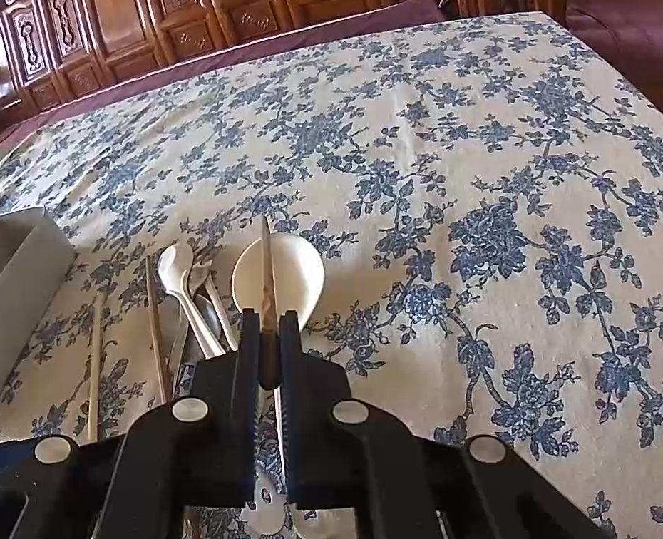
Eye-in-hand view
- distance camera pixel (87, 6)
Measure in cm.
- Around 115.1cm
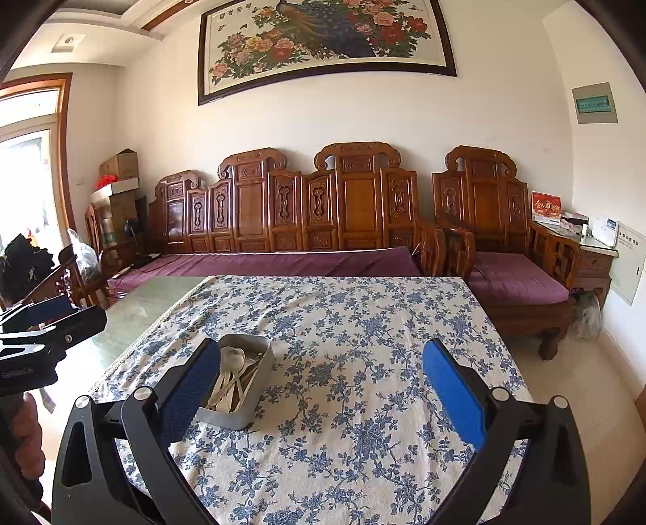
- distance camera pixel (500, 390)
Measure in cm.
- Around 6.5cm
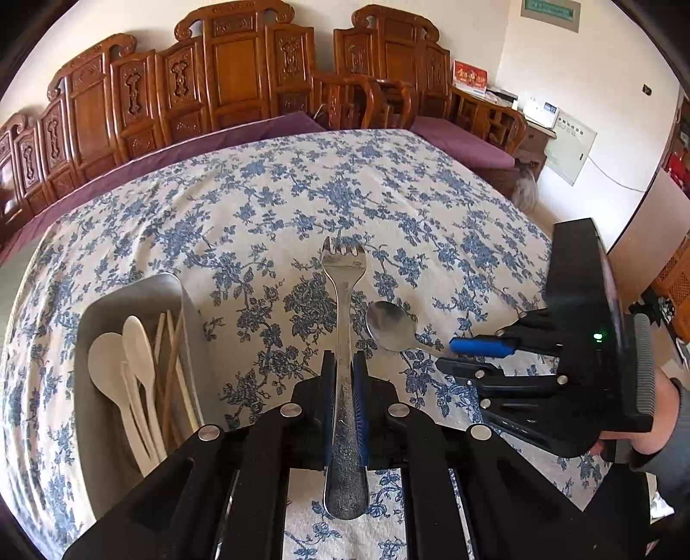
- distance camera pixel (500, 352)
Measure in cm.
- Around 18.1cm
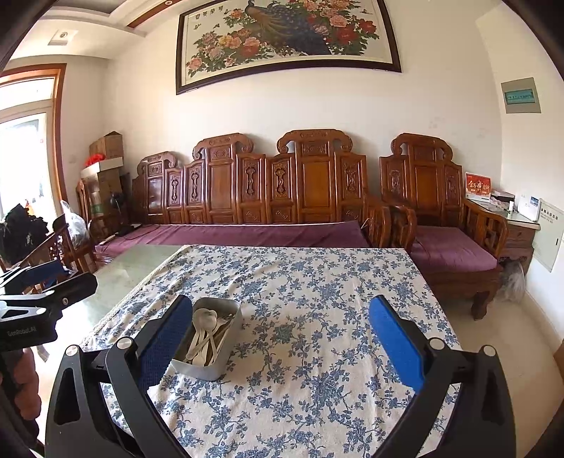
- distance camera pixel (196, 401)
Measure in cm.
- Around 30.0cm
